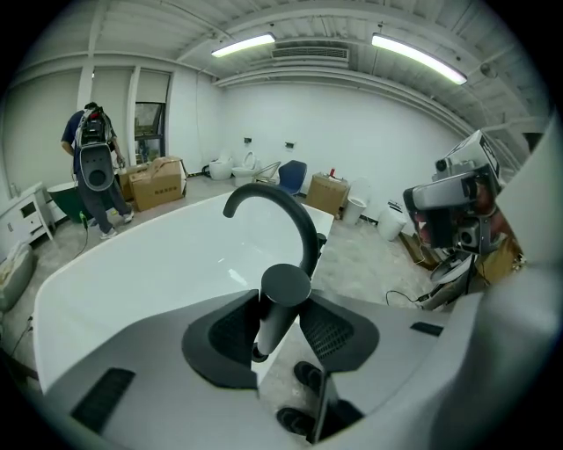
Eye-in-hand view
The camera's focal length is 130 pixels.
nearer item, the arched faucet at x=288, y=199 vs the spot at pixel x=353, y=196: arched faucet at x=288, y=199
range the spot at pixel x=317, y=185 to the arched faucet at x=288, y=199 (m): 2.04
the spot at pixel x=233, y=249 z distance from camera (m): 1.03
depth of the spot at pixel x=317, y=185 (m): 2.02
